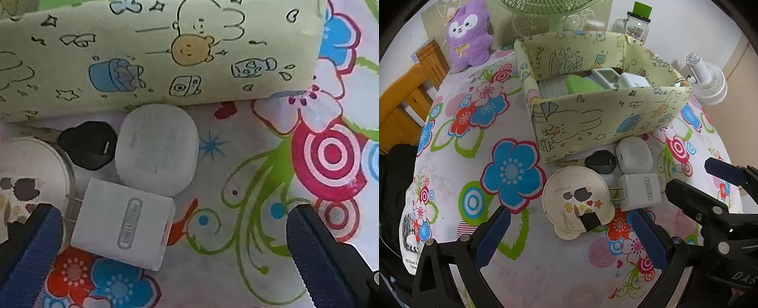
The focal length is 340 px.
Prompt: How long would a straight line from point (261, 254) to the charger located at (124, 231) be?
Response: ~7.5 cm

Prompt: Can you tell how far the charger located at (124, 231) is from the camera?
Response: ~16.5 cm

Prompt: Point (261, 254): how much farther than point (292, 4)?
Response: ~5.5 cm

